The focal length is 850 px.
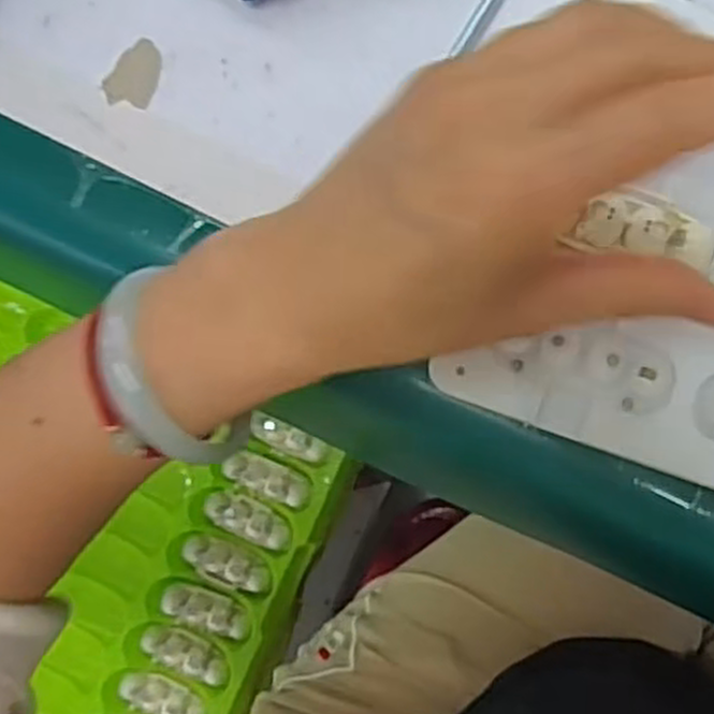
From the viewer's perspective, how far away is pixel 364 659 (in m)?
0.458

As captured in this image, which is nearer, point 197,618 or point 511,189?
point 511,189

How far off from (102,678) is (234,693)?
87 millimetres

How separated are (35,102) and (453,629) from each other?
306 millimetres

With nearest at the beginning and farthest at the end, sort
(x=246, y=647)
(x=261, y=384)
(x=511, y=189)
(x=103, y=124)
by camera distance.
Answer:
(x=511, y=189), (x=261, y=384), (x=103, y=124), (x=246, y=647)

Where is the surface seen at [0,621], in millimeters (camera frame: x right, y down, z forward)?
(-113, 85, 300)

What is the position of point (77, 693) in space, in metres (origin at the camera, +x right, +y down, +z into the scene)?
(-0.174, 0.215, 0.585)

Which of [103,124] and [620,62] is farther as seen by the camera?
[103,124]

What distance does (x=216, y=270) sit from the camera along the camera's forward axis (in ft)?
0.772

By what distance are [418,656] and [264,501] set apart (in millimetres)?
181

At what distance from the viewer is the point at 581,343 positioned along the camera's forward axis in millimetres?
279

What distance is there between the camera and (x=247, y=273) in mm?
228

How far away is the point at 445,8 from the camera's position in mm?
323

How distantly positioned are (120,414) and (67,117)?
14.9 cm

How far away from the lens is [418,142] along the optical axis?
0.653 feet

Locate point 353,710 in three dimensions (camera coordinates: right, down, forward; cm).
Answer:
(0.1, 18.0, 44.3)

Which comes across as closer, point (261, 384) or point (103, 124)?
point (261, 384)

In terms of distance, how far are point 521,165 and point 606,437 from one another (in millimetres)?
131

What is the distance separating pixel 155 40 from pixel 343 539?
68.5 cm

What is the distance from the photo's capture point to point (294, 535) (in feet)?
1.884

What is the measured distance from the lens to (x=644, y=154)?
18.1 centimetres

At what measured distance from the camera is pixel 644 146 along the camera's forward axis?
18.1cm

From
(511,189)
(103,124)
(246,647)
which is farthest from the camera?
(246,647)
